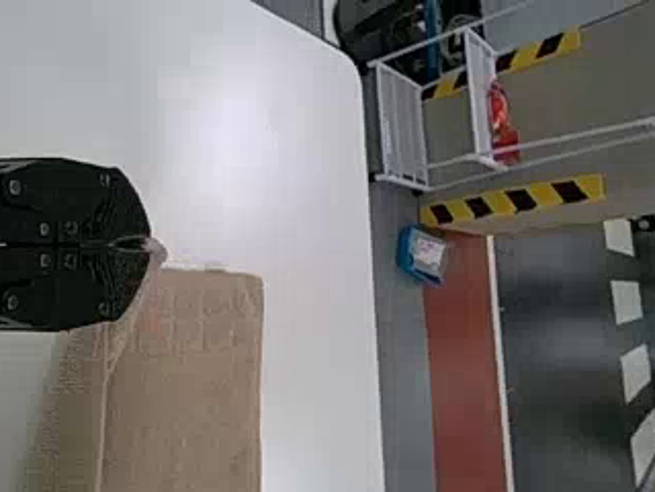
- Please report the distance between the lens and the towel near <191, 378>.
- 0.357 m
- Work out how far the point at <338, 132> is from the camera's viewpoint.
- 0.556 m
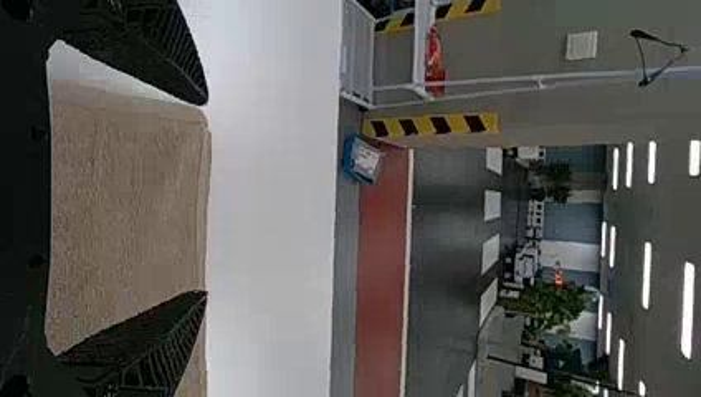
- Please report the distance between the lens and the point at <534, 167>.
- 12.558 m
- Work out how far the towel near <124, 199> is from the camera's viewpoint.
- 0.257 m
